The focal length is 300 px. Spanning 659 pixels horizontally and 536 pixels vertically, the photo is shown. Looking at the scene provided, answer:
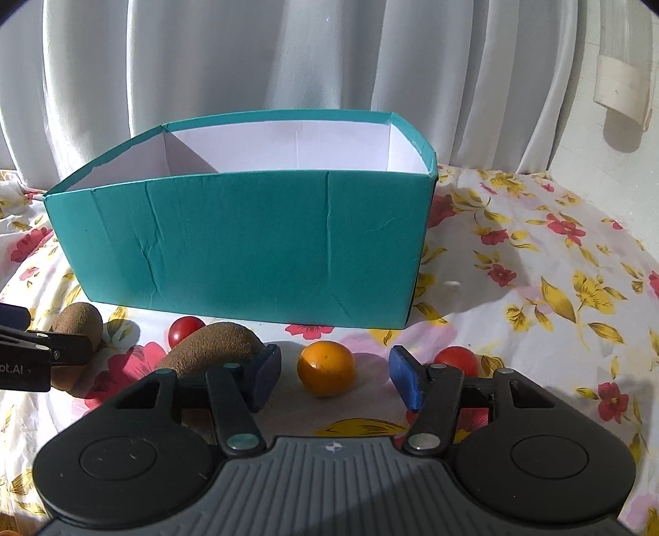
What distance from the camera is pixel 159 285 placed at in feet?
0.647

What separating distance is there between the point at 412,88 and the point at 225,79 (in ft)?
0.866

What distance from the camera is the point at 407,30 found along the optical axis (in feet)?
1.021

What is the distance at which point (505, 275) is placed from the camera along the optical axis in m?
0.253

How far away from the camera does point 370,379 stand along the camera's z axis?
178mm

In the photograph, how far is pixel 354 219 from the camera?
155 millimetres

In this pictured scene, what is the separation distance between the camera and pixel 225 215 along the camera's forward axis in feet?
0.513

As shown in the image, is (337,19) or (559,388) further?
(337,19)

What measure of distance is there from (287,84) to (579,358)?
45.5 centimetres

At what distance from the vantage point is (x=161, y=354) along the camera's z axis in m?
0.186

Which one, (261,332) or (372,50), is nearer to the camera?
(261,332)

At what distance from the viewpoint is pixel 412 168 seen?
227 millimetres

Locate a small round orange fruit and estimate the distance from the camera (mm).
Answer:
(328, 368), 138 mm

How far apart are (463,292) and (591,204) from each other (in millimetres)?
413

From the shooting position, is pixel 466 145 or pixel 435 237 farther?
pixel 466 145

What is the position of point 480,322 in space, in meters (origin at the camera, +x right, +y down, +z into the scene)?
(0.110, 0.033, 0.211)

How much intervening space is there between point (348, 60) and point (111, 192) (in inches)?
13.66

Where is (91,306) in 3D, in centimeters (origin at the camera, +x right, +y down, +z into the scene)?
(-18.2, 2.2, 17.8)
